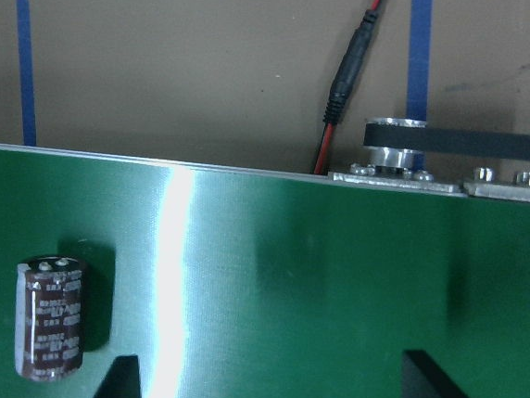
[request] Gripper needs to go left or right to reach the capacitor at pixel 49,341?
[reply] left
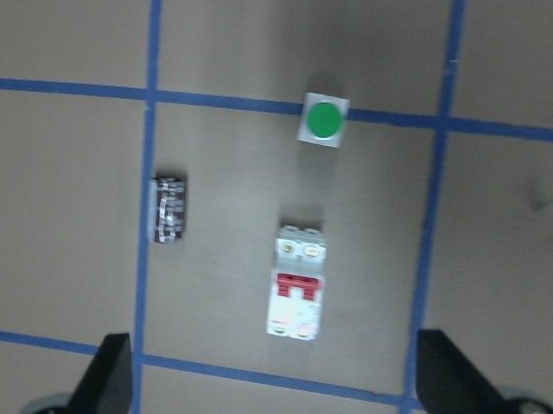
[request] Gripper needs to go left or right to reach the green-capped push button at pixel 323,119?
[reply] right
